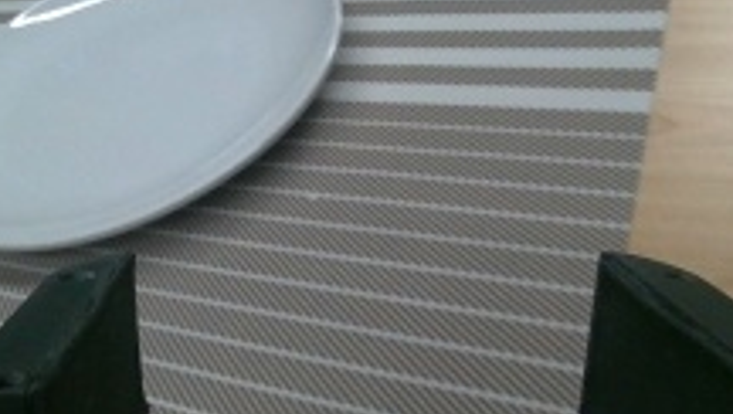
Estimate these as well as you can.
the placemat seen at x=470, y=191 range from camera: 25 centimeters
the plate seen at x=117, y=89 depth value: 34 centimeters
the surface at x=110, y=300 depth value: 9 centimeters
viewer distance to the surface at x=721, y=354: 7 centimeters
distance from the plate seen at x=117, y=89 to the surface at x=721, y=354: 31 centimeters
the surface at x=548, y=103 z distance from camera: 27 centimeters
